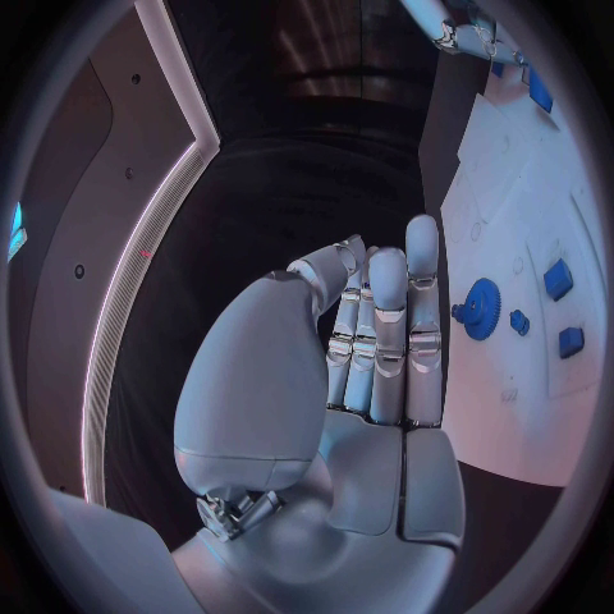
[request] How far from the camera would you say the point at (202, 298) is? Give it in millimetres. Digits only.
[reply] 803
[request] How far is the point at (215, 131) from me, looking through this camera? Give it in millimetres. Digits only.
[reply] 1282
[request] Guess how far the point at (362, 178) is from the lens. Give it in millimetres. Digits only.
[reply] 811
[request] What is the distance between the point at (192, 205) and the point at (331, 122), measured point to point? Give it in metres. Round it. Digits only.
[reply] 1.17
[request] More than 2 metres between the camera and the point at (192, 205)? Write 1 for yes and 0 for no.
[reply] 0
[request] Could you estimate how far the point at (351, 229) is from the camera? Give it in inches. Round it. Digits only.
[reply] 29
